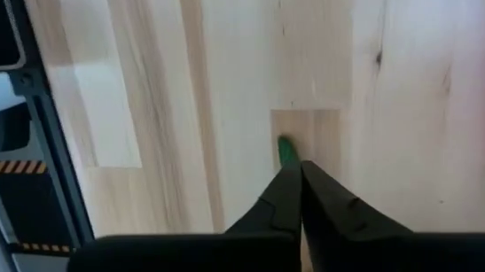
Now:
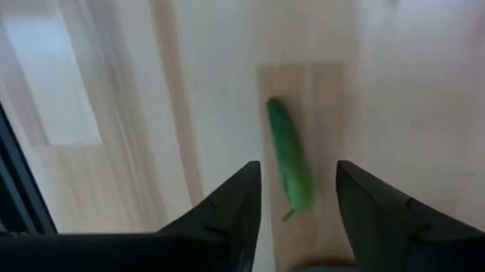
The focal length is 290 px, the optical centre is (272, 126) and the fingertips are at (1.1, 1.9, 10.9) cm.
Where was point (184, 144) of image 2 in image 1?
[210, 171]
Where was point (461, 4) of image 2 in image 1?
[431, 71]
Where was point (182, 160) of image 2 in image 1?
[207, 185]
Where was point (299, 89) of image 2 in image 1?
[304, 129]
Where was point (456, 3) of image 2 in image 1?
[426, 70]
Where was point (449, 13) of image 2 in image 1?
[421, 78]
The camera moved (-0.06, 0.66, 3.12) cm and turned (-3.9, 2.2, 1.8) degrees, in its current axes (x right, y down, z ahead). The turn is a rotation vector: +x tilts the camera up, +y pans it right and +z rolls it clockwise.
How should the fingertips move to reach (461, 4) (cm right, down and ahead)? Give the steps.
In image 1: (431, 71)
Lens distortion: small
Without the rotation = (431, 71) rotated by (3.9, -2.2, -1.8) degrees = (417, 47)
Shift in x = 417 − 461 = -44 px
Pixels from centre = 417 − 272 = 145 px
Depth = (focal length × move right − pixels from centre × move ahead) / shift = (290 × (-0.06) − 145 × 3.12) / (-44) = (-17.4 − 452.4) / (-44) = -469.8 / (-44) = 10.7 cm
Right of the camera ≈ 7.1 cm
Down from the camera ≈ -4.6 cm
From the fingertips = (right, down, depth) − fingertips = (7.1, -4.6, 10.7) − (1.1, 1.9, 10.9) = (6.0, -6.5, -0.2) cm
Between the fingers? no
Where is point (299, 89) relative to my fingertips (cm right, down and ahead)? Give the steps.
In image 1: (304, 129)
Lens distortion: small
Without the rotation = (304, 129) rotated by (3.9, -2.2, -1.8) degrees = (293, 108)
Shift in y = 108 − 89 = 19 px
Pixels from centre = 108 − 126 = -18 px
Depth = (focal length × move down − pixels from centre × move ahead) / shift = (290 × 0.66 − (-18) × 3.12) / 19 = (191.4 − (-56.16)) / 19 = 247.56 / 19 = 13.0 cm
Right of the camera = (x − centre x) × depth / focal length = (299 − 272) × 13.0 / 290 = 1.2 cm
Down from the camera = (y − centre y) × depth / focal length = (89 − 126) × 13.0 / 290 = -1.7 cm
From the fingertips = (right, down, depth) − fingertips = (1.2, -1.7, 13.0) − (1.1, 1.9, 10.9) = (0.1, -3.6, 2.1) cm
Between the fingers? no
